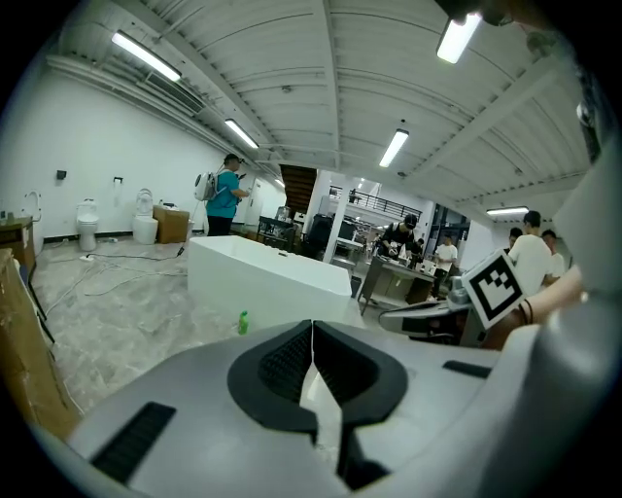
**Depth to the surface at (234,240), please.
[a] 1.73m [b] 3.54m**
a

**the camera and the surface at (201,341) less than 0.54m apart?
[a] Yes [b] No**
b

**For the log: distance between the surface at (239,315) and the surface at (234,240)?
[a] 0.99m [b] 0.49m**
a

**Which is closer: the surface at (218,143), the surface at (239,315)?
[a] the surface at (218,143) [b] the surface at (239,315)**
b

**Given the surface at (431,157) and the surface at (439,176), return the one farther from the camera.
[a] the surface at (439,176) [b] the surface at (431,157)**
a

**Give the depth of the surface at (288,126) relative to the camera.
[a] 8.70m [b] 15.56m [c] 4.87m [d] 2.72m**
d

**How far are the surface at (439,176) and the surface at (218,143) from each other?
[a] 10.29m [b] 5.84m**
b

